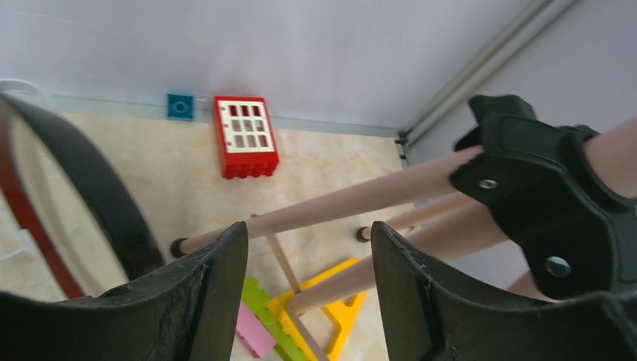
[request] If objects were handed over in order from the top of the image to the bottom, which of the red toy @ (249,156) or the small blue block @ (179,101) would be handed over first?
[reply] the small blue block
[request] If a conveyor moved the small blue block @ (179,101) sideways until it reached the gripper, would it carry the small blue block @ (179,101) right or left in the camera image?
[reply] right
[request] Is the gripper's right side, from the camera's view, the side facing the red toy @ (249,156)?
[reply] no
